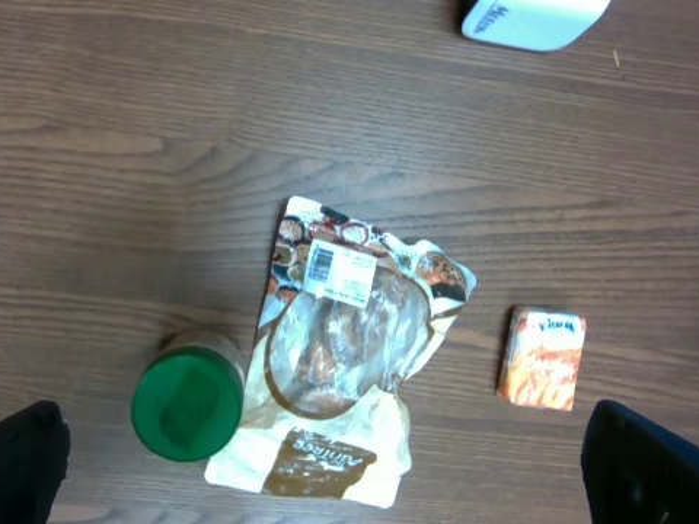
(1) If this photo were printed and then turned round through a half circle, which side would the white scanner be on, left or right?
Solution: Left.
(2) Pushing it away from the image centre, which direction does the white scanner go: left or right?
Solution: Right.
